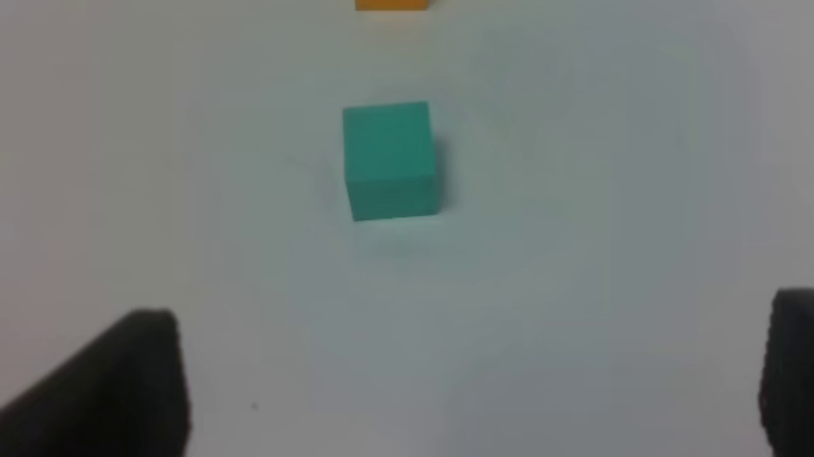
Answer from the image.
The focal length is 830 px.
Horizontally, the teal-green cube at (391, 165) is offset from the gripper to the left.
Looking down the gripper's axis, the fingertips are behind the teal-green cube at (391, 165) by 9 in.
